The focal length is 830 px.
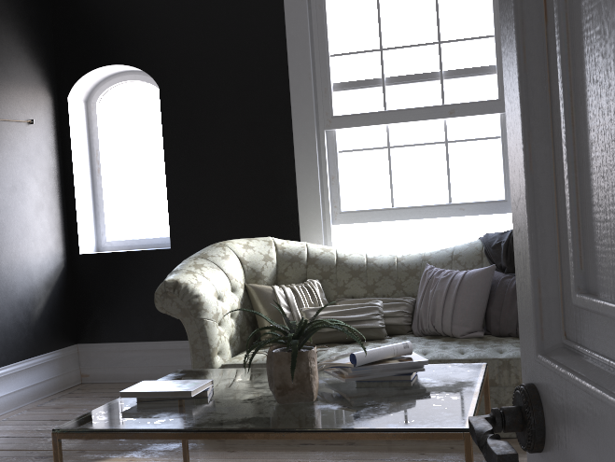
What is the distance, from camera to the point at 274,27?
21.1 ft

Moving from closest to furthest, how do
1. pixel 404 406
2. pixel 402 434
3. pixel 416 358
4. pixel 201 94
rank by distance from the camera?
pixel 402 434 < pixel 404 406 < pixel 416 358 < pixel 201 94

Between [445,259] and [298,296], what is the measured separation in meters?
1.02

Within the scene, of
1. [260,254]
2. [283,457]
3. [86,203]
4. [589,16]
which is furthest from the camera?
[86,203]

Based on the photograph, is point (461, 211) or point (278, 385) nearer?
point (278, 385)

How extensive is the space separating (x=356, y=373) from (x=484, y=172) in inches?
124

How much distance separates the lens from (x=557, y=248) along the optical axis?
0.88 meters

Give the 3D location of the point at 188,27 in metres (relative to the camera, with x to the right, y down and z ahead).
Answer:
(-0.94, -1.62, 6.62)

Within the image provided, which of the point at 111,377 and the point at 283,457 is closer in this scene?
the point at 283,457

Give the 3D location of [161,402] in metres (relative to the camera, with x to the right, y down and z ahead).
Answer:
(-0.57, 0.67, 3.20)

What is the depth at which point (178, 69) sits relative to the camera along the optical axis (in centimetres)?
665

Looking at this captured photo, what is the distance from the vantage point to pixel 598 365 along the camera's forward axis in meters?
0.78

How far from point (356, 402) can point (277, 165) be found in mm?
3694

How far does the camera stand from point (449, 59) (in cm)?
602

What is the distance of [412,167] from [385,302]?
122cm

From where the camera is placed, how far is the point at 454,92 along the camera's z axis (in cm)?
602

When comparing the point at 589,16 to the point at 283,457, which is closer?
the point at 589,16

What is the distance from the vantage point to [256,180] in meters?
6.51

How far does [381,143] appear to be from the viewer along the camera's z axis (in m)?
6.22

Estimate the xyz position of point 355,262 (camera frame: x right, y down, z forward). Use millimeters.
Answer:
(327, 218, 5681)

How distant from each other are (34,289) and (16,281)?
0.81 feet

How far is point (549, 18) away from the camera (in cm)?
87

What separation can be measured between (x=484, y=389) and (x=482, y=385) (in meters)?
0.40
